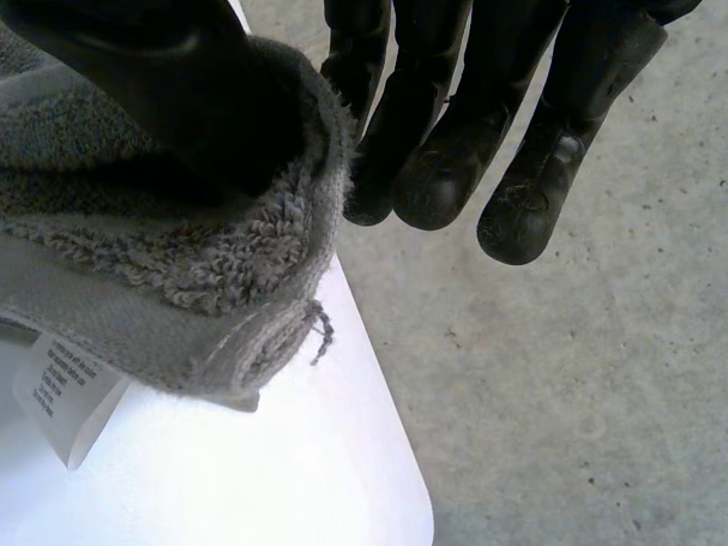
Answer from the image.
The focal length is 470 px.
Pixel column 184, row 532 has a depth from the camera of 10.5 in.
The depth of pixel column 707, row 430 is 21.5 in.
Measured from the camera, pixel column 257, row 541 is 12.3 in away.
